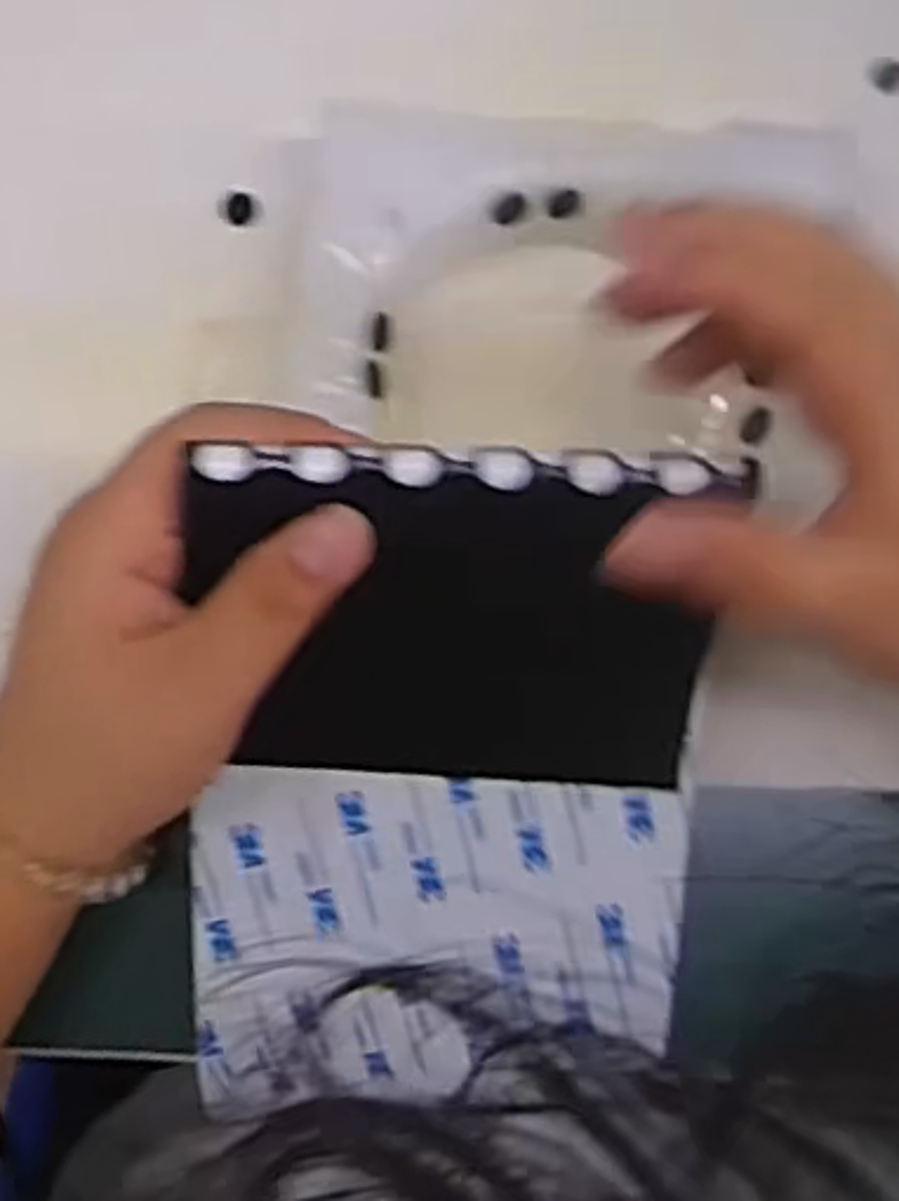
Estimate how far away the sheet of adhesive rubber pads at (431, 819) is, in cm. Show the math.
Endpoints: (431, 448), (431, 1098)
Physical size ≈ 15.8 cm
Size in the image = 1098 − 448 = 650 px
Focal length ≈ 1310 px
Distance from the camera = focal length × physical size ÷ size in the image = 1310 × 15.8 ÷ 650 = 31.8 cm
